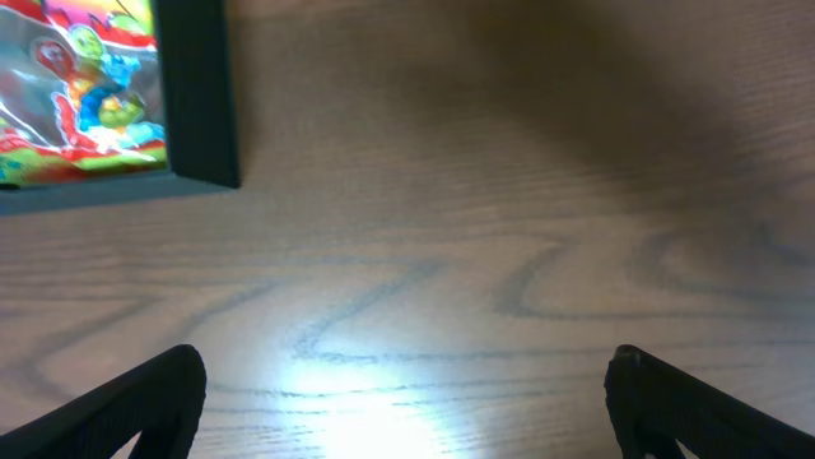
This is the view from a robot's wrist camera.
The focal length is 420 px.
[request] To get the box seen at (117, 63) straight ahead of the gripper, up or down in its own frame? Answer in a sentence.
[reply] To aim directly at the box seen at (117, 63), the end effector must shift, in its own frame, up.
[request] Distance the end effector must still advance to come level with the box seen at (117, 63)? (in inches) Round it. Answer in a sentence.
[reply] Moving straight along its axis, the tool tip reaches the level of the box seen at (117, 63) after 6 in.
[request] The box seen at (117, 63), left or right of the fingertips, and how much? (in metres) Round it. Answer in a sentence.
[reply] In the left-right direction, the box seen at (117, 63) is displaced from the claw by 0.15 m to the left.
